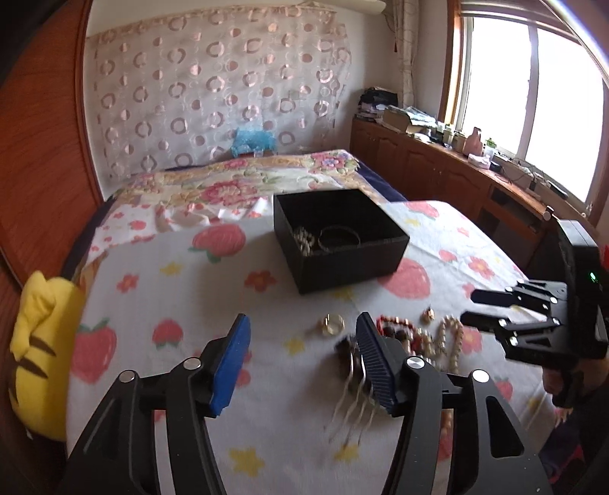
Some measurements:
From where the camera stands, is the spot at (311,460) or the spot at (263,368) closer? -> That would be the spot at (311,460).
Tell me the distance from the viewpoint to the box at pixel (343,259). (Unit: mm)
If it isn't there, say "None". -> 226 mm, roughly.
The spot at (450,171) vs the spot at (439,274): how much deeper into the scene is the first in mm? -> Close to 916 mm.
